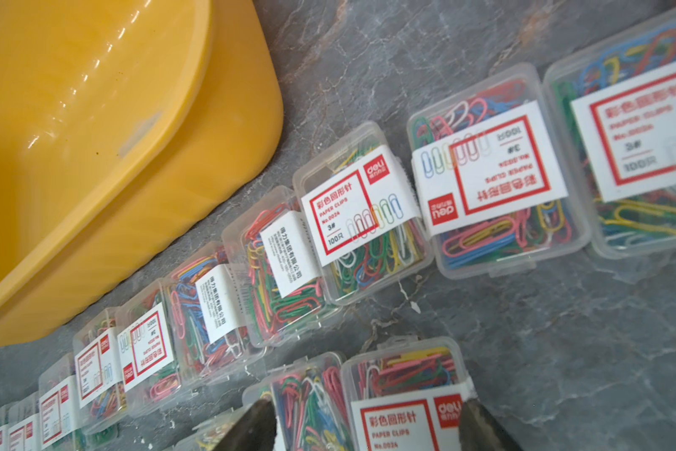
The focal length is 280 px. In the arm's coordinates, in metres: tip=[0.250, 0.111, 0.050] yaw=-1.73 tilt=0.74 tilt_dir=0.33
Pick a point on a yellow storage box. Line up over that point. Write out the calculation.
Yellow storage box: pixel (126, 99)
Spot straight below the gripper: (388, 396)
Offset right in the picture ≈ -0.250 m
Offset up in the picture ≈ 0.202 m
Picture right, in the arm's axes = (cos(yaw), sin(yaw)) = (cos(-1.73), sin(-1.73)) = (-0.159, -0.987)
Picture up, in the arm's axes = (-sin(yaw), cos(yaw)) = (0.987, -0.159)
Move = offset right · picture right + offset up · picture up = -0.250 · (-0.159, -0.987) + 0.202 · (0.987, -0.159) = (0.239, 0.215) m
Target = tip + move = (0.250, 0.111) + (0.239, 0.215) = (0.489, 0.326) m
Distance to move = √(0.239² + 0.215²) = 0.321 m
Lined up already (within 0.02 m)? 0.321 ≥ 0.02, so no
